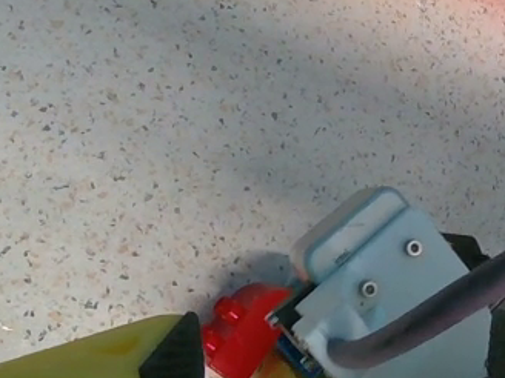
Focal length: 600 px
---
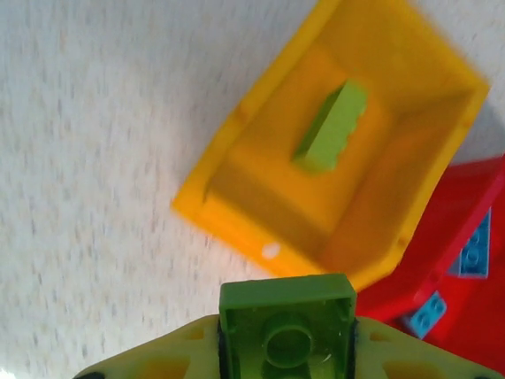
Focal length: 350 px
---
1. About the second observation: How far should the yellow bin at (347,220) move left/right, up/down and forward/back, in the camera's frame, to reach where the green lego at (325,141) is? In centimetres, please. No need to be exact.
left by 2 centimeters, then up by 5 centimeters, then back by 3 centimeters
